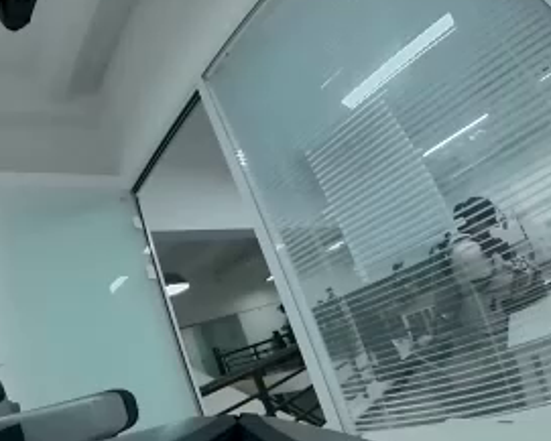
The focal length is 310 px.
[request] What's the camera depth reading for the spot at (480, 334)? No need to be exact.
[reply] 0.67m
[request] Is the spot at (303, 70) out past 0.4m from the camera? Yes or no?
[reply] yes
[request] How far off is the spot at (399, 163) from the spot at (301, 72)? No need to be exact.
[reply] 0.47m
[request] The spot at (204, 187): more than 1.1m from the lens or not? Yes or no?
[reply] yes
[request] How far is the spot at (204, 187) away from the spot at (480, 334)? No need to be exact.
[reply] 1.76m
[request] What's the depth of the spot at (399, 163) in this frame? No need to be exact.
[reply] 0.83m
